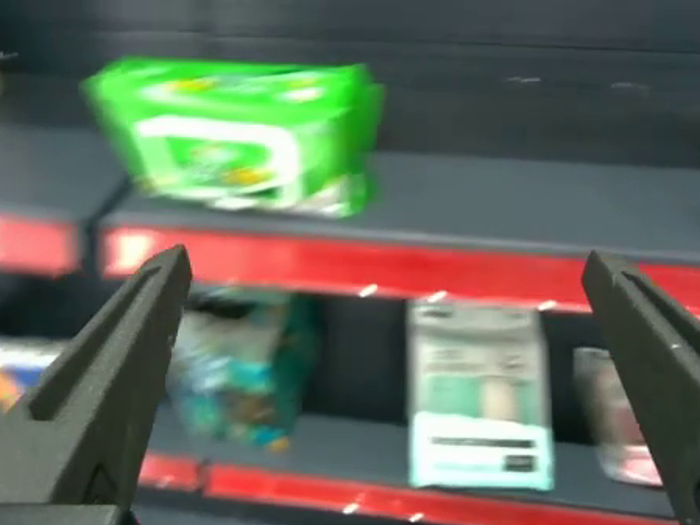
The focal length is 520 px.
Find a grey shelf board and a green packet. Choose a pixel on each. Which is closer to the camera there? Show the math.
Grey shelf board: at (11, 156), depth ≈ 46.4 cm
Green packet: at (243, 134), depth ≈ 35.2 cm
Compare the depths: 35.2 < 46.4
Answer: green packet
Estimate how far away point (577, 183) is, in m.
0.445
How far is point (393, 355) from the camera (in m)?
0.768
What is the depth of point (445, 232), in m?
0.384
